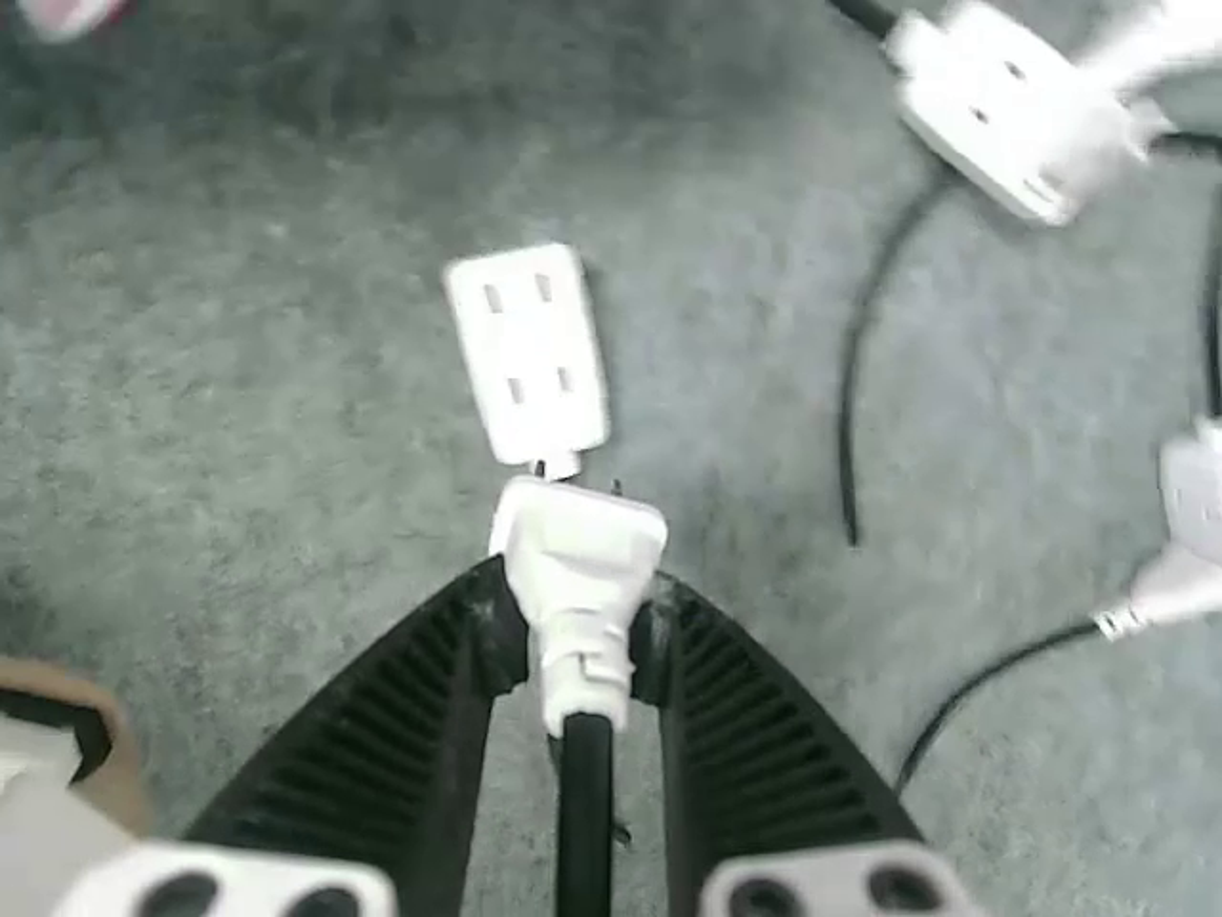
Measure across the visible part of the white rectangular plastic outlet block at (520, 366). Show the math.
True span ≈ 3.2 cm
Edge pixels: (468, 379), (598, 347)
Apparent span = √((598 − 468)² + (379 − 347)²) = 134 px
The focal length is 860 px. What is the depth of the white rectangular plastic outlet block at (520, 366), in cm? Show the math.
Depth = focal length × true span / apparent span = 860 × 3.2 / 134 = 20.5 cm
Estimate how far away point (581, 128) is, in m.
0.209
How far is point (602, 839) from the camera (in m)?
0.094
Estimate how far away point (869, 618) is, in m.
0.267
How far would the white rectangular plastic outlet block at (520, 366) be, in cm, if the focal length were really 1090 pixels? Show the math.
Depth = focal length × true span / apparent span = 1090 × 3.2 / 134 = 26.0 cm
